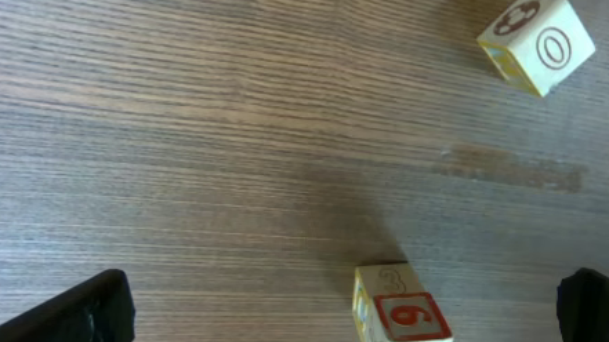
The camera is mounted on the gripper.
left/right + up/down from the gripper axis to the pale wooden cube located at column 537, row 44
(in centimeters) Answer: Right: 7.5 centimeters, up: 2.6 centimeters.
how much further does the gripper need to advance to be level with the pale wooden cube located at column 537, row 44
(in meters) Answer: 0.107 meters.
